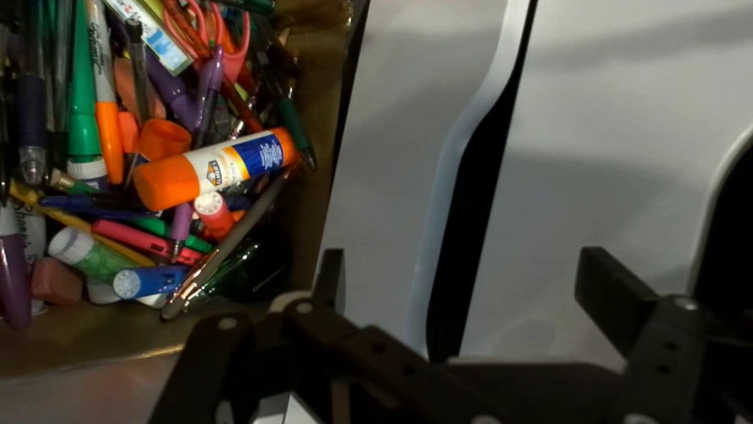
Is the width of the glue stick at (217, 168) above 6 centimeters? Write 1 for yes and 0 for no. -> 0
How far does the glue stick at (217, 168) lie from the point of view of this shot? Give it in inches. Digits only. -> 10.2
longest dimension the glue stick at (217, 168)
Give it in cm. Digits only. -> 10.1
